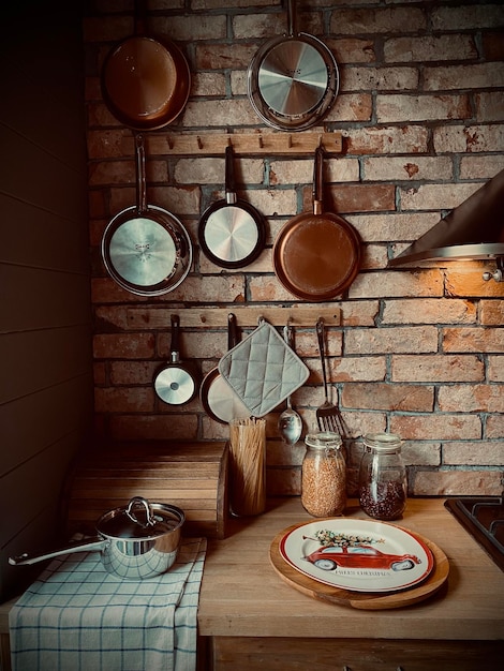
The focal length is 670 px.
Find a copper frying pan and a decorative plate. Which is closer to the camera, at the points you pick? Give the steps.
Copper frying pan: at (316, 250), depth: about 160.6 cm
Decorative plate: at (357, 554), depth: about 136.5 cm
Compare the depths: 136.5 < 160.6
Closer to the camera: decorative plate
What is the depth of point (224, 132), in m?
1.61
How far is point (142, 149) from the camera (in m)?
1.59
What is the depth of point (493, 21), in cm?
157.1
